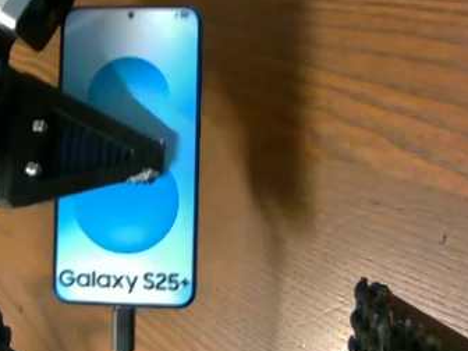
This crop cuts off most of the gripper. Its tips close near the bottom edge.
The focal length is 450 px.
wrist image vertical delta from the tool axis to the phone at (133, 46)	Up 3.5 centimetres
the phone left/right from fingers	Left 1.9 centimetres
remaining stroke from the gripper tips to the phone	16.7 centimetres
